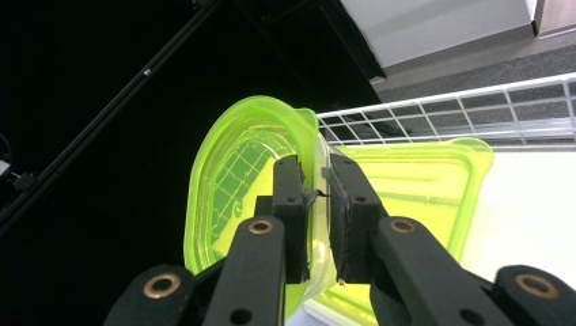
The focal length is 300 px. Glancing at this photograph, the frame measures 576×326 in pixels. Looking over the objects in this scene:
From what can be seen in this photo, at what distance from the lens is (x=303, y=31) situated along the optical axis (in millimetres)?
1268

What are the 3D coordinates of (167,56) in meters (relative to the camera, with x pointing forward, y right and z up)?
(1.107, -0.450, 0.400)

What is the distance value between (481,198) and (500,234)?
27 millimetres

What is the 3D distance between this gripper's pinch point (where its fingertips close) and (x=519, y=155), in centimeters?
16.2

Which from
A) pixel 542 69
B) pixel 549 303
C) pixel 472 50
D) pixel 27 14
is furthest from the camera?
pixel 472 50

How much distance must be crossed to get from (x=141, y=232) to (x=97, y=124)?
1.373ft

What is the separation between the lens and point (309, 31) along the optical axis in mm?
1258

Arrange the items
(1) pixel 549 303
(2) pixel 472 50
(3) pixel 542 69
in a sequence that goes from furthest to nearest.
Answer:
(2) pixel 472 50 > (3) pixel 542 69 > (1) pixel 549 303

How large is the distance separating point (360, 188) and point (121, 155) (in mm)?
1129

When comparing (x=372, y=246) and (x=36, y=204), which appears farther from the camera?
(x=36, y=204)

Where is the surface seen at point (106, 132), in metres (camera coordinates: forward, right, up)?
(1.007, -0.620, 0.104)

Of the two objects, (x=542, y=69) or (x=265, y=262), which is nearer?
(x=265, y=262)

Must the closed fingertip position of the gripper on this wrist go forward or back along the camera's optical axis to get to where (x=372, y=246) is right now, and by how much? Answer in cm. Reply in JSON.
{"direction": "back", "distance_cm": 3.4}

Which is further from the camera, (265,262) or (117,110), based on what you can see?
(117,110)

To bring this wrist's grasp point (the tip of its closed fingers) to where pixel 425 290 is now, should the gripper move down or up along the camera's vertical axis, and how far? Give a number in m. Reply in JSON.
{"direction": "down", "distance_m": 0.017}

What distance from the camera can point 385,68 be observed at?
1933 mm

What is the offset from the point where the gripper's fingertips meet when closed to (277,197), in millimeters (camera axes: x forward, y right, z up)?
(-26, -12, -4)

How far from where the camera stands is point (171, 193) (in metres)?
1.15

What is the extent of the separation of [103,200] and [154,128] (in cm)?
30.5

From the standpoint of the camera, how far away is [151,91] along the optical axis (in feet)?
3.56

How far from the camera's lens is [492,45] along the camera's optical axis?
146.4cm

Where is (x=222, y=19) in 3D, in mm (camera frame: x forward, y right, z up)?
(1229, -273, 598)

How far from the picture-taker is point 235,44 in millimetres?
1273

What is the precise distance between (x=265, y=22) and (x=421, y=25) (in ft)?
2.83

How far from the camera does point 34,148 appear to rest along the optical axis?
90.4 cm

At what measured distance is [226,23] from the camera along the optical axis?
1.24 metres

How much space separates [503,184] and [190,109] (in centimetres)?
114.7
